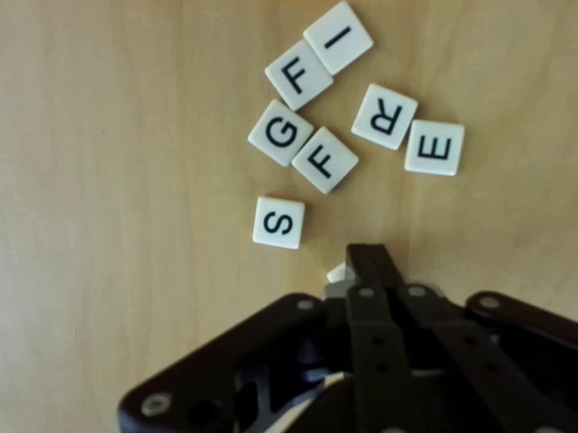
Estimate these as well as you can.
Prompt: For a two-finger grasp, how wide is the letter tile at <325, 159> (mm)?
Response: Maybe 19 mm.

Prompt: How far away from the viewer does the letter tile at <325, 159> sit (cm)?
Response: Maybe 16.6 cm.

